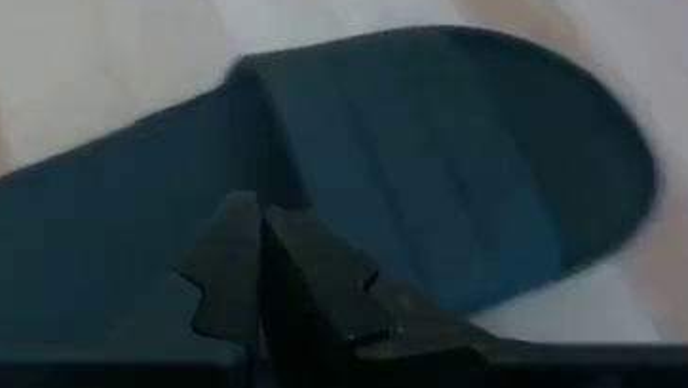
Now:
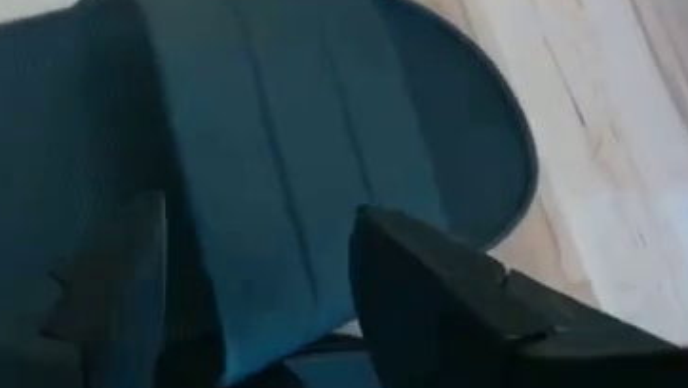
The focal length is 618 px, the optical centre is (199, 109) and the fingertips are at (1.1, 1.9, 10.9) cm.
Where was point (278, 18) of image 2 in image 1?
[372, 70]
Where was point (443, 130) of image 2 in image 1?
[554, 144]
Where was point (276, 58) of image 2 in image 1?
[373, 101]
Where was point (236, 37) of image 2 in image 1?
[338, 89]
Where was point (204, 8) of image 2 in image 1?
[315, 76]
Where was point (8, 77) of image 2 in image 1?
[176, 145]
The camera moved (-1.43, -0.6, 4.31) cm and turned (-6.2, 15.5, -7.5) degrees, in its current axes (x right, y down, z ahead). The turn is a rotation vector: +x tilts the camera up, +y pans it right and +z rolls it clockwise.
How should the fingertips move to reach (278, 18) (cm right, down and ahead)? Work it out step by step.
Same point in image 1: (372, 70)
Lens distortion: small
Corrected for the turn = (372, 70) rotated by (6.2, -15.5, 7.5) degrees = (210, 16)
Shift in x = 210 - 278 = -68 px
Pixels from centre = 210 - 199 = 11 px
Depth = (focal length * move right - pixels from centre * move ahead) / shift = (618 * (-1.43) - 11 * 4.31) / (-68) = (-883.74 - 47.41) / (-68) = -931.15 / (-68) = 13.7 cm
Right of the camera = (x - centre x) * depth / focal length = (278 - 199) * 13.7 / 618 = 1.8 cm
Down from the camera = (y - centre y) * depth / focal length = (18 - 109) * 13.7 / 618 = -2.0 cm
Offset = (right, down, depth) - fingertips = (1.8, -2.0, 13.7) - (1.1, 1.9, 10.9) = (0.7, -3.9, 2.8) cm
If I closed now, would that point be between the fingertips? no
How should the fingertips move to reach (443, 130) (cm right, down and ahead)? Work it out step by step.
Same point in image 1: (554, 144)
Lens distortion: small
Corrected for the turn = (554, 144) rotated by (6.2, -15.5, 7.5) degrees = (354, 108)
Shift in x = 354 - 443 = -89 px
Pixels from centre = 354 - 199 = 155 px
Depth = (focal length * move right - pixels from centre * move ahead) / shift = (618 * (-1.43) - 155 * 4.31) / (-89) = (-883.74 - 668.05) / (-89) = -1551.79 / (-89) = 17.4 cm
Right of the camera = (x - centre x) * depth / focal length = (443 - 199) * 17.4 / 618 = 6.9 cm
Down from the camera = (y - centre y) * depth / focal length = (130 - 109) * 17.4 / 618 = 0.6 cm
Offset = (right, down, depth) - fingertips = (6.9, 0.6, 17.4) - (1.1, 1.9, 10.9) = (5.8, -1.3, 6.5) cm
If I closed now, would that point be between the fingertips? no
